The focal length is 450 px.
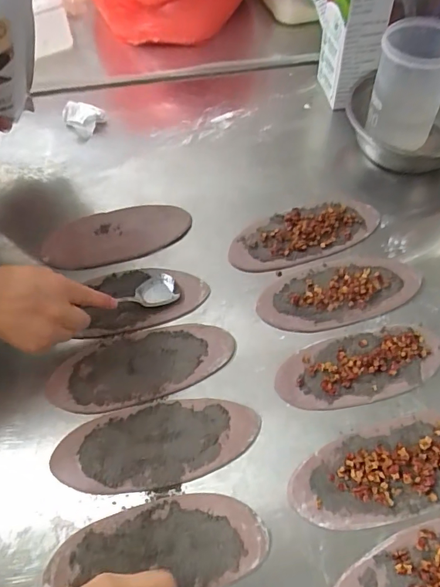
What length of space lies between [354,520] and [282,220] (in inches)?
14.16

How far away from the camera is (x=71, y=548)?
1.274ft

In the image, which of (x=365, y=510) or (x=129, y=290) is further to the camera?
(x=129, y=290)

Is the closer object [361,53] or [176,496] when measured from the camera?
[176,496]

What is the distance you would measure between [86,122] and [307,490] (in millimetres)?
589

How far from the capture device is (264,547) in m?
0.380

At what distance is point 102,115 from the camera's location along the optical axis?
2.300ft

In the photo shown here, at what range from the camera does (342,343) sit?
19.05 inches

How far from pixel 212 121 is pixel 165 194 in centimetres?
15.9

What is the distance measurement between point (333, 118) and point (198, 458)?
1.828ft

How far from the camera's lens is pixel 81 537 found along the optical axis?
1.292ft

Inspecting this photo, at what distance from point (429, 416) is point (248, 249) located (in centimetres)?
28.1

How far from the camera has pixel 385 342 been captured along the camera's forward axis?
0.468m

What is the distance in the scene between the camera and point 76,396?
1.546ft

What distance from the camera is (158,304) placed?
1.719 ft

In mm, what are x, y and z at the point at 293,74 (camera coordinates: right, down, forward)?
(127, -371, 785)

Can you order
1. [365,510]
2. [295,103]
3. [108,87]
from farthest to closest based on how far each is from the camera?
[295,103], [108,87], [365,510]

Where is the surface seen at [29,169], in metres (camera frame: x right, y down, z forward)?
(-0.271, -0.174, 0.660)

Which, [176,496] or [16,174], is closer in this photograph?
[176,496]

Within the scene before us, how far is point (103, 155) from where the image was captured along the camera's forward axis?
0.683 meters

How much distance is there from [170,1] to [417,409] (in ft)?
2.427

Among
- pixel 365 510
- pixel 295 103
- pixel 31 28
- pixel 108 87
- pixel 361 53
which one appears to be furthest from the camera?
pixel 295 103

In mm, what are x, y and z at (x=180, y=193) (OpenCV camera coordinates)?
(-52, -135, 622)
